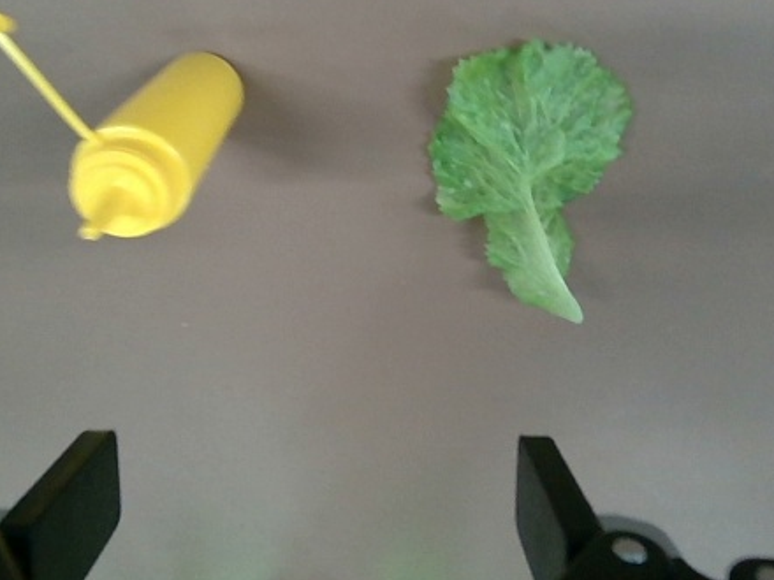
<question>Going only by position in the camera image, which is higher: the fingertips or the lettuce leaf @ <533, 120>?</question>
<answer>The lettuce leaf @ <533, 120> is higher in the camera image.</answer>
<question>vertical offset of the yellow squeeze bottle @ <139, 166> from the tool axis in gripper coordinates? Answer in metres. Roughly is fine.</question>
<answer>It's 0.06 m up.</answer>
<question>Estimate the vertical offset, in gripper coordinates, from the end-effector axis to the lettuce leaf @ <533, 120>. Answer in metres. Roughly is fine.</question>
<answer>You'd move 0.08 m up.</answer>
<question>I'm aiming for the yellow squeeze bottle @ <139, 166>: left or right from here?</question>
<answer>Left, no doubt.</answer>
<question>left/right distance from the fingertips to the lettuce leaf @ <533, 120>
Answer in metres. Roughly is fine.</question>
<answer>0.11 m right, roughly.</answer>
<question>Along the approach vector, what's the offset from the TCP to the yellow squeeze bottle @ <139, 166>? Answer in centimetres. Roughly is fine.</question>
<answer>Something like 11 cm.</answer>
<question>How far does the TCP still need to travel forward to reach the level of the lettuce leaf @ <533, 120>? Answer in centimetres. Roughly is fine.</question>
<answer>23 cm ahead.</answer>
